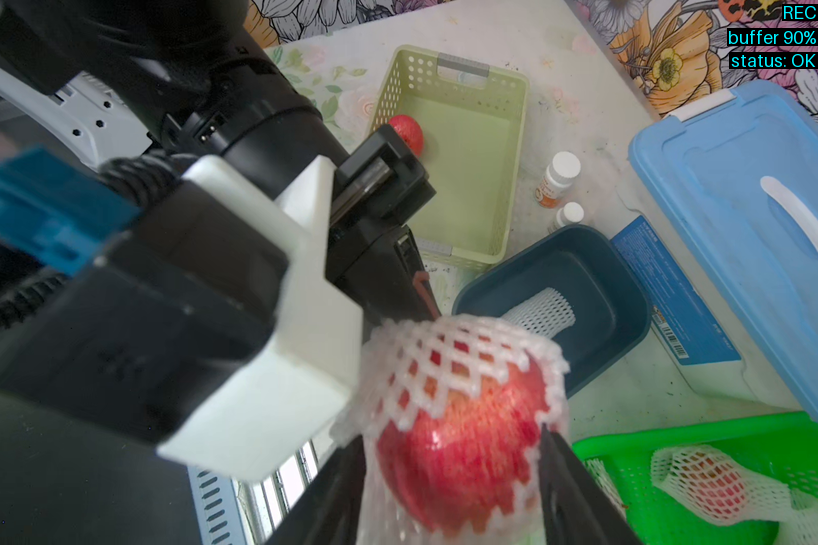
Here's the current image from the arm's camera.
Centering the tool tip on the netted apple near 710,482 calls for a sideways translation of 29 cm right.
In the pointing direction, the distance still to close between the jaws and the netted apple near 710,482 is 17 cm.
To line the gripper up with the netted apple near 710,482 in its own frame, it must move 30 cm down.
